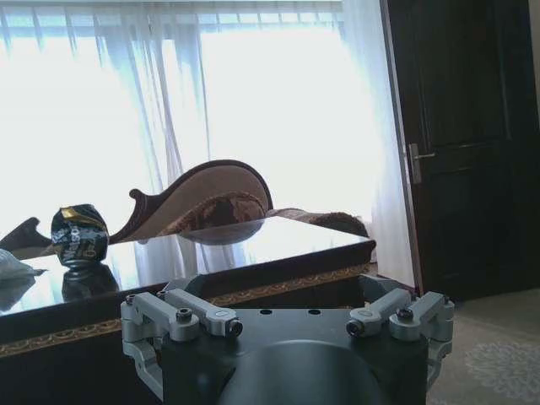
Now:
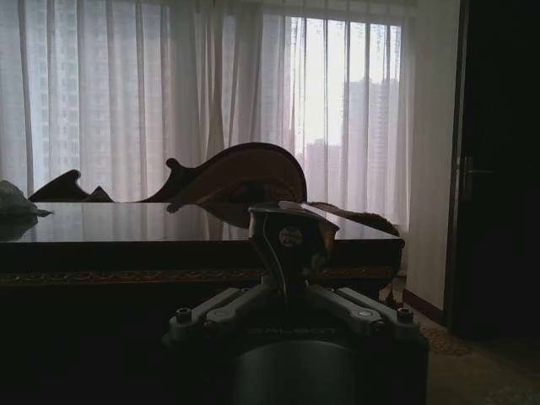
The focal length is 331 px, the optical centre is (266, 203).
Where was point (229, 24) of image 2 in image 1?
[169, 47]
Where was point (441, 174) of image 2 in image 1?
[391, 163]
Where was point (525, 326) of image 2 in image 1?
[486, 287]
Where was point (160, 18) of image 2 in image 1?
[97, 50]
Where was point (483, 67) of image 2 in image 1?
[410, 63]
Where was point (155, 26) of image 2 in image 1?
[93, 59]
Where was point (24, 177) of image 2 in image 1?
out of view
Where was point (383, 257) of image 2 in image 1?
[361, 258]
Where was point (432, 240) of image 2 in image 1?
[394, 224]
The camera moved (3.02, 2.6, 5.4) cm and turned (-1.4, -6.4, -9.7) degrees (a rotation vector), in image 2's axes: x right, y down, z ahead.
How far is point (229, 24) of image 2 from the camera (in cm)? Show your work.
In image 1: (169, 47)
Lens distortion: small
Corrected for the turn = (169, 47) rotated by (1.4, 6.4, 9.7) degrees = (235, 30)
Disparity in x = 235 - 229 = 6 px, too small to triangulate
Depth ~ 251.2 cm
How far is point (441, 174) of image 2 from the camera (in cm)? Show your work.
In image 1: (391, 163)
Lens distortion: small
Corrected for the turn = (391, 163) rotated by (1.4, 6.4, 9.7) degrees = (442, 179)
Disparity in y = 179 - 174 = 5 px, too small to triangulate
Depth ~ 192.6 cm
